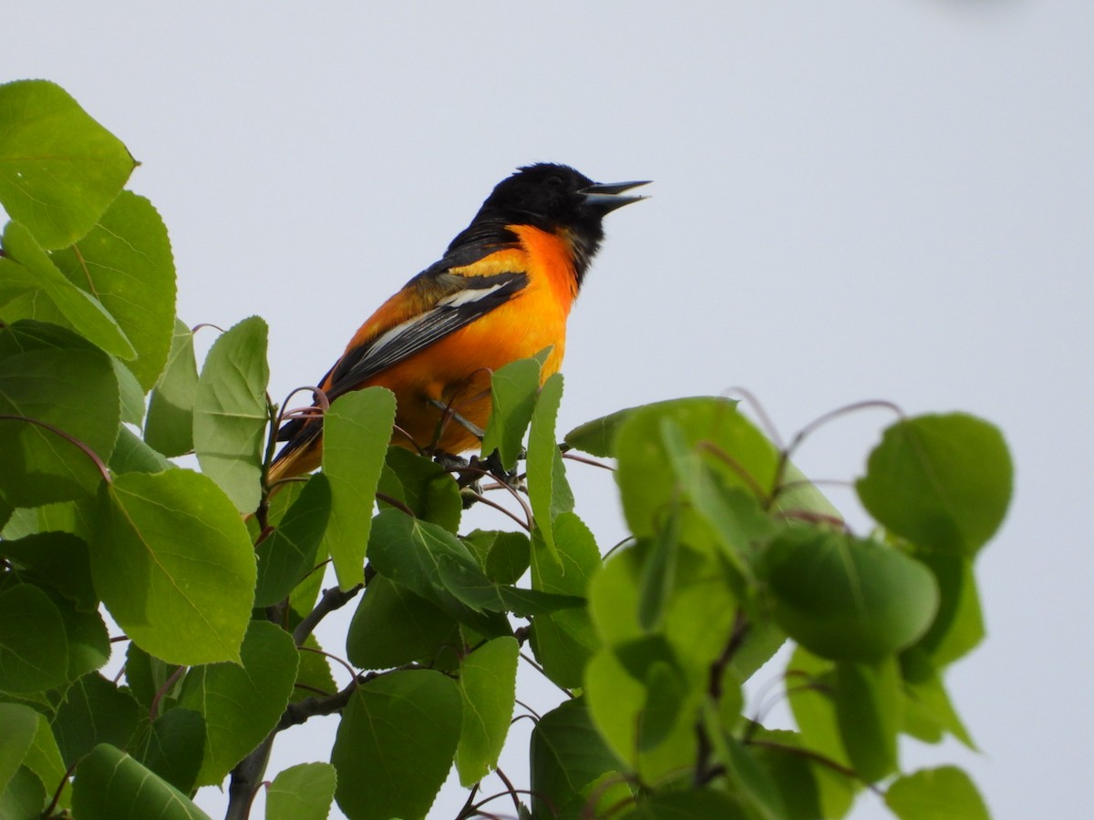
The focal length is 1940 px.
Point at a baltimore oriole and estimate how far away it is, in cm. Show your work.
Location: (471, 313)
Opposite edges: (272, 481), (642, 182)
Size in pixels = √((642 − 272)² + (481 − 182)²) = 476 px
Real size ≈ 16.0 cm
Distance from the camera = focal length × real size / size in pixels = 1940 × 16.0 / 476 = 65.2 cm
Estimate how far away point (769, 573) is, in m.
0.299
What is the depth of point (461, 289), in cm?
65.3
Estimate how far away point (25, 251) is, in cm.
36.0
